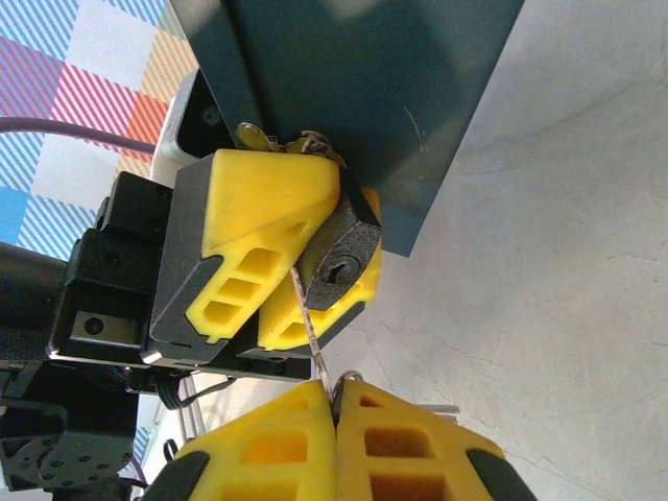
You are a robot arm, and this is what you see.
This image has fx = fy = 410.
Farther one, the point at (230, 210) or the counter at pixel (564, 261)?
The counter at pixel (564, 261)
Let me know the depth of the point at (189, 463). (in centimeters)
6.1 cm
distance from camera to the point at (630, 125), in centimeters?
15.6 cm
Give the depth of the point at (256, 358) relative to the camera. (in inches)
6.2 in
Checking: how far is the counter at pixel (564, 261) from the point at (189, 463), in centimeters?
15.9 cm
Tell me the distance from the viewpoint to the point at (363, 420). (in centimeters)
7.2 cm
